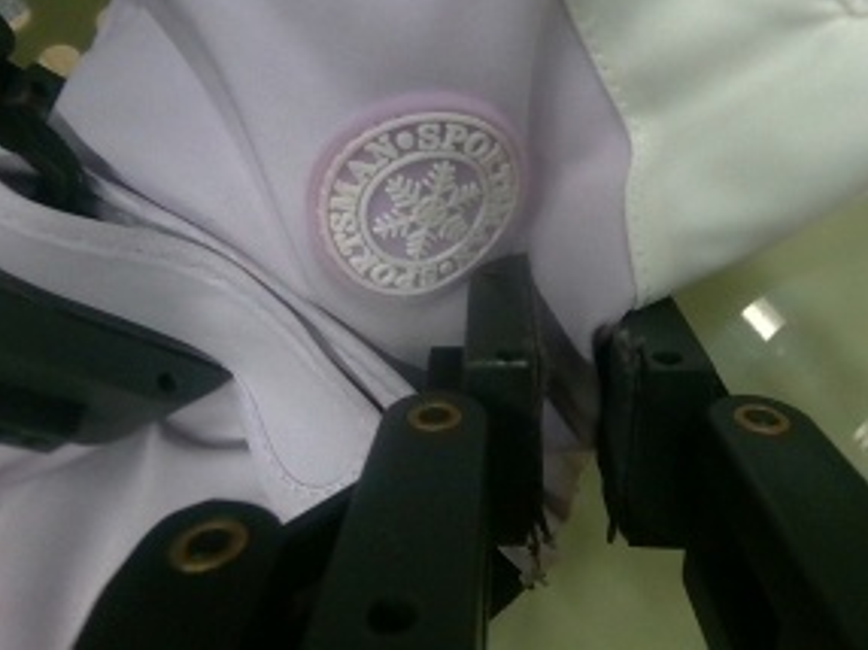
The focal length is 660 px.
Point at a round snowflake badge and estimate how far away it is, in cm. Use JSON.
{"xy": [420, 186], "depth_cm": 8.0}
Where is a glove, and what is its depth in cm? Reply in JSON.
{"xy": [380, 104], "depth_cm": 7.4}
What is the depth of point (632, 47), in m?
0.077
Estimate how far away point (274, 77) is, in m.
0.071
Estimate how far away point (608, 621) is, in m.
0.138
